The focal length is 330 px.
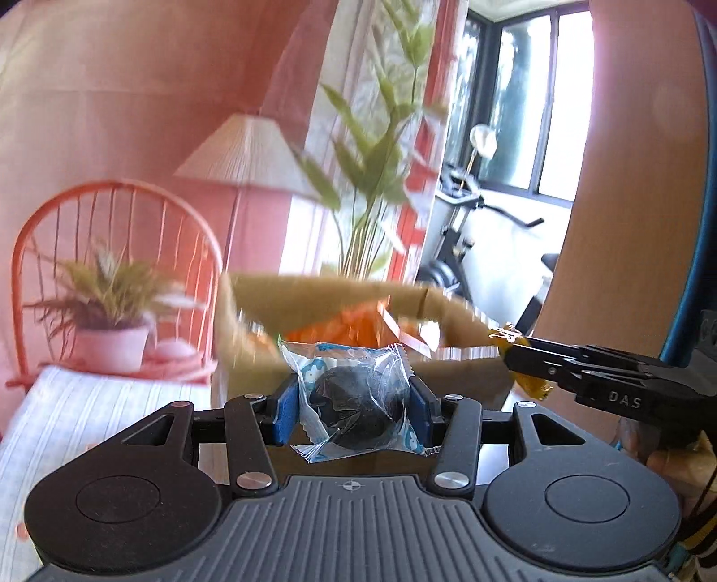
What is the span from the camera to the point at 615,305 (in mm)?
494

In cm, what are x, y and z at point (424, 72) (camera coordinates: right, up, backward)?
(16.8, 54.8, -64.3)

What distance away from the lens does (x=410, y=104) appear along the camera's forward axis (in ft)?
2.158

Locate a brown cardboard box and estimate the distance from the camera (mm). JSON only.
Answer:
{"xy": [251, 348], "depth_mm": 207}

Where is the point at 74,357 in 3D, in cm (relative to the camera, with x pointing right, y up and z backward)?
(-49.6, -9.7, -43.6)

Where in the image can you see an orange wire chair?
[117,197]

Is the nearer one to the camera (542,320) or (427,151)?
(542,320)

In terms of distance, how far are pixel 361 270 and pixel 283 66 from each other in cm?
46.2

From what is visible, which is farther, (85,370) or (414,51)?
(414,51)

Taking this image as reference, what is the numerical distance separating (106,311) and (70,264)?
0.347ft

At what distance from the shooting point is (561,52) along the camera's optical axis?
47.12 inches

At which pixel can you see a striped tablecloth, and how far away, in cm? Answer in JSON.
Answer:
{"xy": [90, 411], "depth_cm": 35.2}

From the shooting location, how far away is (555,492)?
1.98 inches

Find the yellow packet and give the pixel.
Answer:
(528,384)

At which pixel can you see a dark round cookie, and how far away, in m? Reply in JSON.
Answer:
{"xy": [355, 411], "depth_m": 0.130}

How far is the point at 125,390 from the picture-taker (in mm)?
423

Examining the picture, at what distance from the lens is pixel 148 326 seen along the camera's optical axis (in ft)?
1.674

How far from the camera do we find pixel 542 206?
1.312 metres

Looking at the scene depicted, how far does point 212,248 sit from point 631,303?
30.26 inches

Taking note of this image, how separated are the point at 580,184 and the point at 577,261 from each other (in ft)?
0.558

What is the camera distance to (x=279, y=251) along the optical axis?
62.0 centimetres

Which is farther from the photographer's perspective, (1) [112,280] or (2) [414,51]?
(2) [414,51]

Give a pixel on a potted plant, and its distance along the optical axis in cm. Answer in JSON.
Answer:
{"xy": [111, 310], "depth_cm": 45.9}
